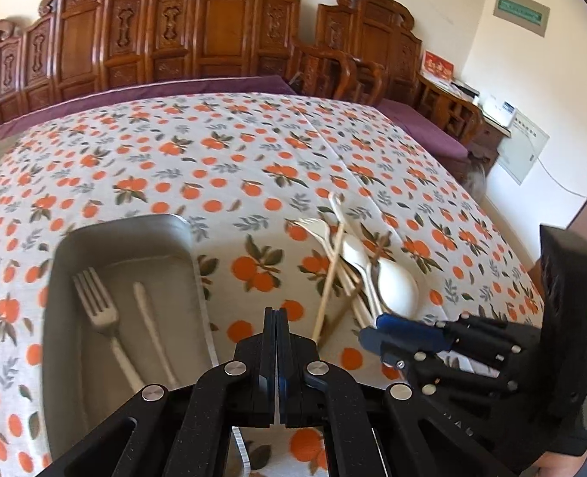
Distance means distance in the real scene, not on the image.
The straight-line distance between the spot at pixel (140, 59) and the spot at pixel (367, 351) is 1327 millimeters.
Out of the spot at pixel (187, 163) and the spot at pixel (300, 77), closest to the camera is the spot at pixel (187, 163).
The distance from the camera to the spot at pixel (112, 441) is 39 millimeters.
Seen from the camera, the spot at pixel (434, 272) lies at a depth of 295 millimeters.
From the viewpoint of this photo, the spot at pixel (367, 351) is 212 millimeters away.
Between the spot at pixel (140, 59) and the spot at pixel (468, 100), the greater distance from the camera belongs to the spot at pixel (468, 100).
